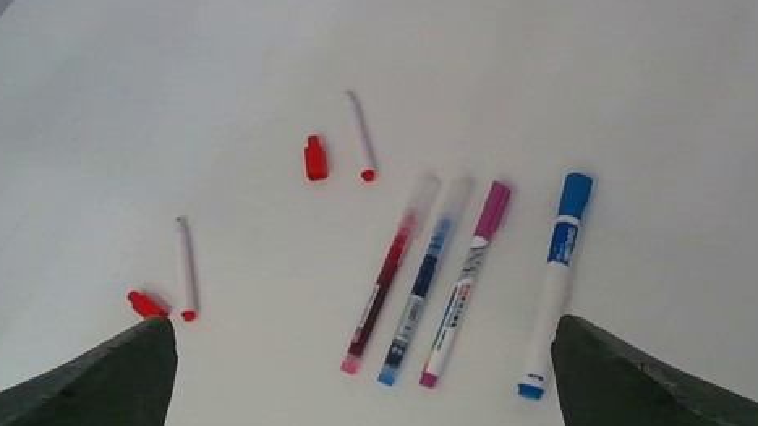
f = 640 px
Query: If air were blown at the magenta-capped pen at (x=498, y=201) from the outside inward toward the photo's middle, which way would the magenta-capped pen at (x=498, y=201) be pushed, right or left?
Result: left
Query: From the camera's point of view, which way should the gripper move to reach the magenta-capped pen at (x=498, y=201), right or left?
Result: right
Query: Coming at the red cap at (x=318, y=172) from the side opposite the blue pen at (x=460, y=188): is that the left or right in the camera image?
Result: left
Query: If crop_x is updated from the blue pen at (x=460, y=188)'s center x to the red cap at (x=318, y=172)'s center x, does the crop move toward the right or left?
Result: left
